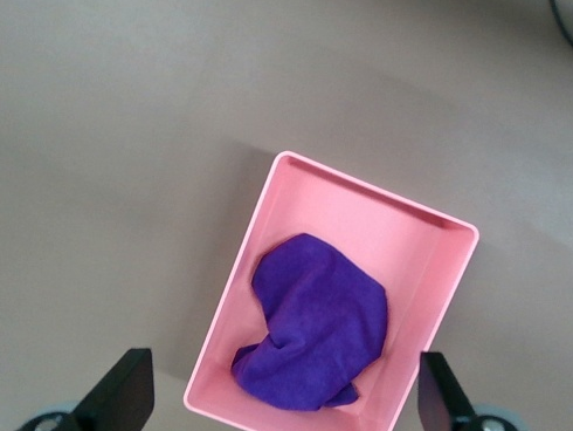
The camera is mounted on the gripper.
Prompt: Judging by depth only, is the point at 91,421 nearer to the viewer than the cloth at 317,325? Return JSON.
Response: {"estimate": true}

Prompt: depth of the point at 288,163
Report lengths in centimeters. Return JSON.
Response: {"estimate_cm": 58.2}

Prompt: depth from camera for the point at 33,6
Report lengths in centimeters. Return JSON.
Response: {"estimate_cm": 58.3}

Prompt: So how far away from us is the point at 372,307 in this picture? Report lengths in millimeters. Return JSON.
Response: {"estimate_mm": 592}

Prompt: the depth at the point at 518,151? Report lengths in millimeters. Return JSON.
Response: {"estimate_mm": 564}

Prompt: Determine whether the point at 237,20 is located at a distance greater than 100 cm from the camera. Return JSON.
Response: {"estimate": false}

